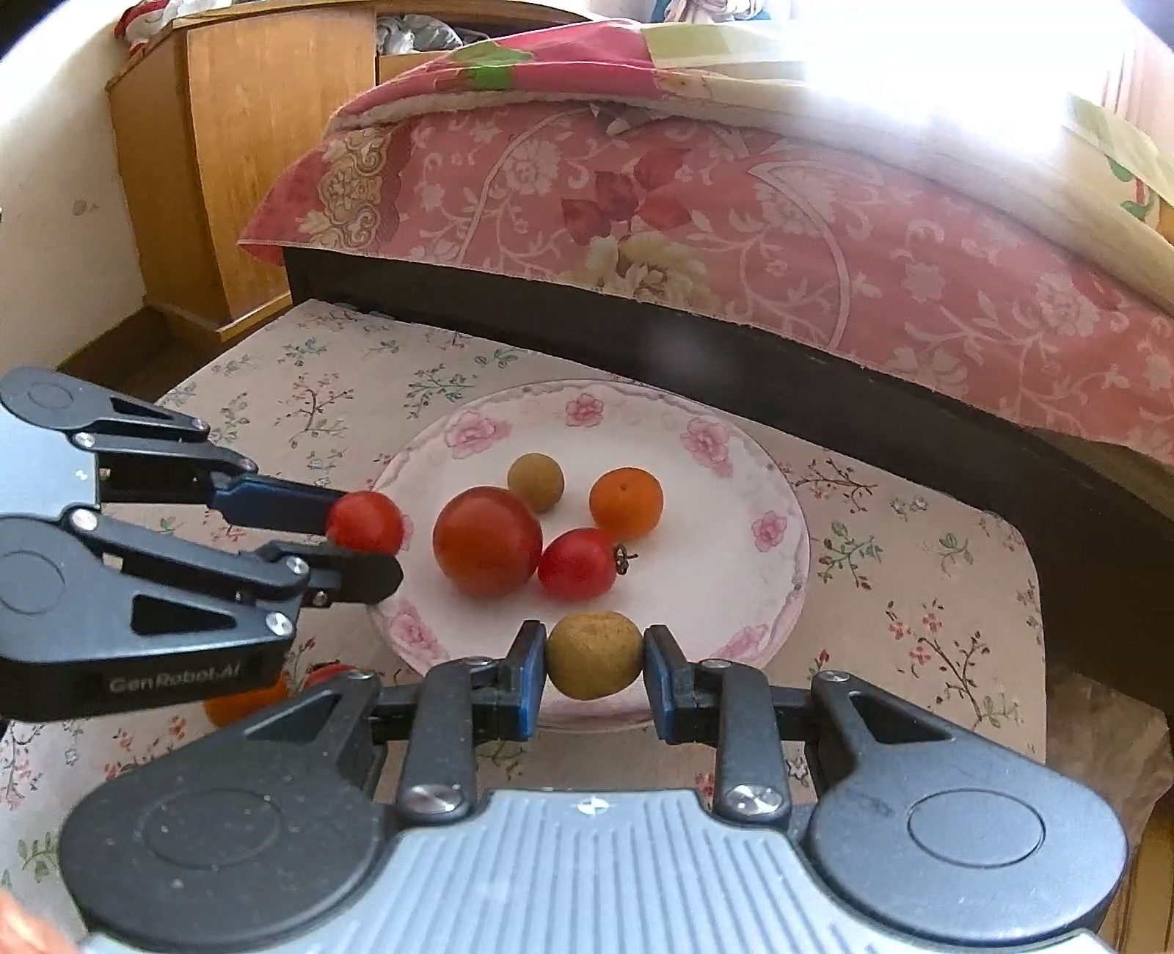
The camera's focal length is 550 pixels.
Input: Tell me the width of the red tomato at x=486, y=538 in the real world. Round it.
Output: 4 centimetres.
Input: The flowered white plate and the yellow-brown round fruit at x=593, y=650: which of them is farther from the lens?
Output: The flowered white plate.
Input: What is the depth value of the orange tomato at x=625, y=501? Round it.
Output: 23 centimetres.
